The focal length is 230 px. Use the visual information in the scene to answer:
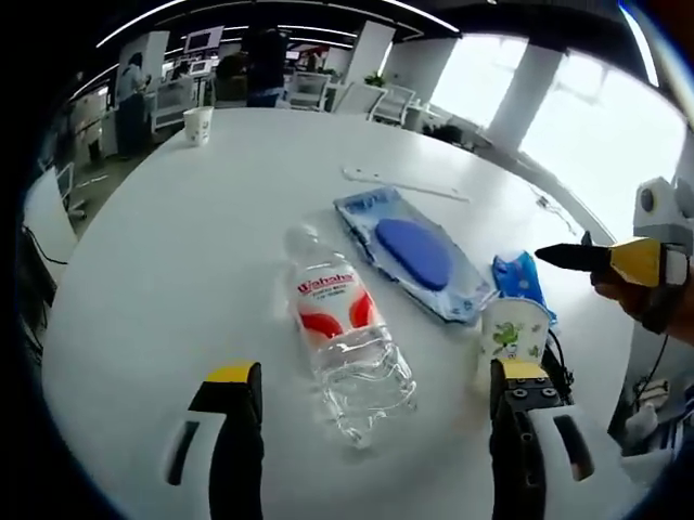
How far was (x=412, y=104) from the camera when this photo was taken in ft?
8.652

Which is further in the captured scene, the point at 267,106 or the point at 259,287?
the point at 267,106

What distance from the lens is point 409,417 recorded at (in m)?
0.146

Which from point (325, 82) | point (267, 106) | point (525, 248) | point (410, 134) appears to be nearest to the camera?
point (525, 248)

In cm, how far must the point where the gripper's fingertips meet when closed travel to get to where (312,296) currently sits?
4.7

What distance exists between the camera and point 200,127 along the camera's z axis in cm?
31.4

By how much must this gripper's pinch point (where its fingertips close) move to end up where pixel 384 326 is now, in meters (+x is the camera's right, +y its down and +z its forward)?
(0.013, -0.013, 0.016)

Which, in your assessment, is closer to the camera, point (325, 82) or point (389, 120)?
point (325, 82)

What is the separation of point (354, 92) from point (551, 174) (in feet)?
6.799

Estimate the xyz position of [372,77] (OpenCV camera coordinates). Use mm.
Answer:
(69, -2865, 2588)

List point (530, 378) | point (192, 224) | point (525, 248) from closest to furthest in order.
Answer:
point (530, 378) → point (192, 224) → point (525, 248)

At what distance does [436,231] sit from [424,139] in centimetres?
72.8

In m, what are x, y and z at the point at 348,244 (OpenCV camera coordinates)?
(-0.021, -0.026, 0.256)

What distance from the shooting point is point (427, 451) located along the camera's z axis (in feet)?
0.419

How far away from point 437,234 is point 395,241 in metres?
0.074

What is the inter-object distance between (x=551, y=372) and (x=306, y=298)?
300mm

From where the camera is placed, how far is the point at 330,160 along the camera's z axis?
1.322 feet

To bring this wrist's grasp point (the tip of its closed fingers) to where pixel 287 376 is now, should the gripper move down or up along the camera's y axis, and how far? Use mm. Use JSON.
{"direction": "down", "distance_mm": 28}

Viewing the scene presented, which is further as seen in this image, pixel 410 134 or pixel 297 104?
pixel 297 104

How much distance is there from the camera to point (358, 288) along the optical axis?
14.6 cm

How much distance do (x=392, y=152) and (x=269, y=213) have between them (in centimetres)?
42.2

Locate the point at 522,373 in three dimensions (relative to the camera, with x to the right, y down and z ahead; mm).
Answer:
(73, 50, 82)

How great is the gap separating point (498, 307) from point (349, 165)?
36.2 centimetres

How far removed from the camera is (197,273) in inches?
6.79

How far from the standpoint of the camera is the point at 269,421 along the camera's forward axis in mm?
118

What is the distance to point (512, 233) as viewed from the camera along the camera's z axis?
1.447 feet

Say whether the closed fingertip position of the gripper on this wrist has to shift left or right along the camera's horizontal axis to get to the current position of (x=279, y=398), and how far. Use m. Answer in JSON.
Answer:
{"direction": "left", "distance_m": 0.059}
